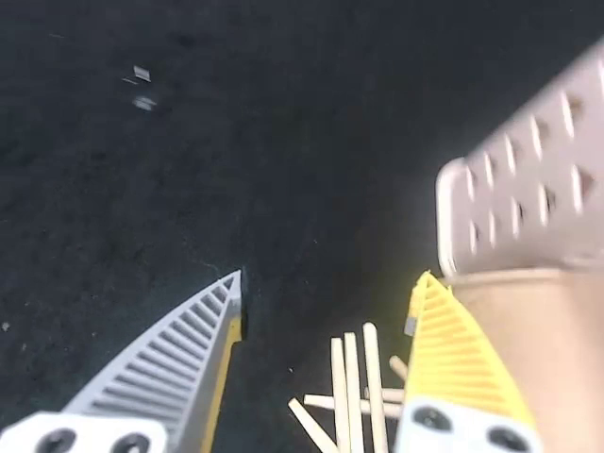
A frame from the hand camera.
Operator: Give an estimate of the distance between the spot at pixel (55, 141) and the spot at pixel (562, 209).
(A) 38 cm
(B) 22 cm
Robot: (B)
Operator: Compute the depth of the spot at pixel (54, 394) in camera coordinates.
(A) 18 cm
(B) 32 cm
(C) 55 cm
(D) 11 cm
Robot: (A)
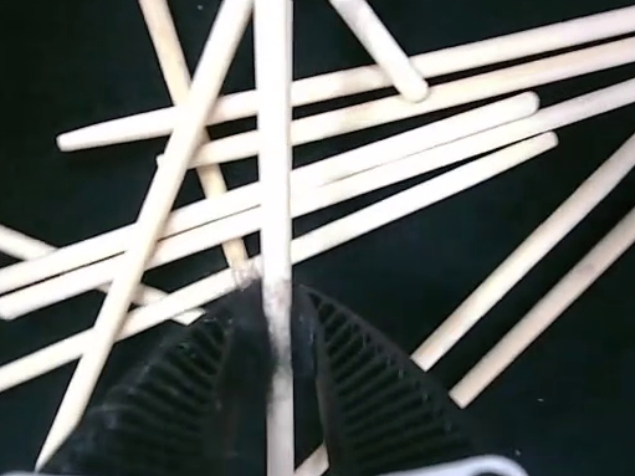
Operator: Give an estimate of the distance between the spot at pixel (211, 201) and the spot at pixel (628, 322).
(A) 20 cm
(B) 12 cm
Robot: (B)
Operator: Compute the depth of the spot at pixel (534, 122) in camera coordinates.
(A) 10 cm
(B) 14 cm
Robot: (B)
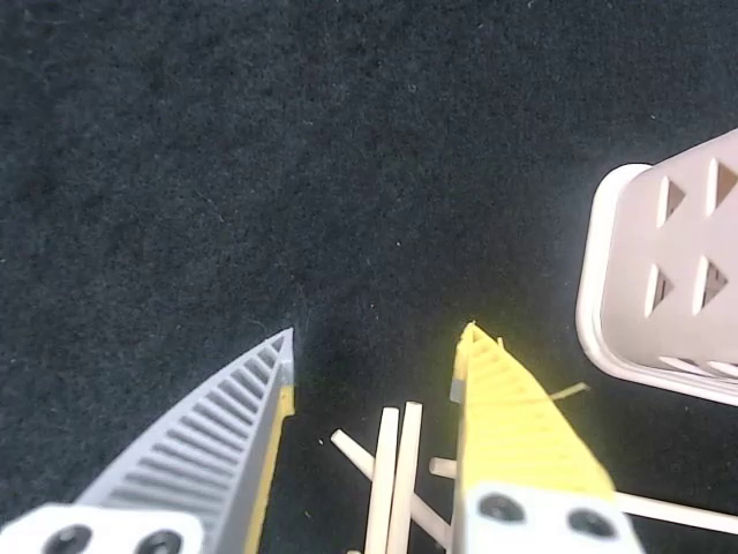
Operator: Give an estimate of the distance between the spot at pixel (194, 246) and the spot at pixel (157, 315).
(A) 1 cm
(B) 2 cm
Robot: (B)
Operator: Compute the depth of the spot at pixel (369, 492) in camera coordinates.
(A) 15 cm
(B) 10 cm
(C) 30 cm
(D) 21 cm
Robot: (A)
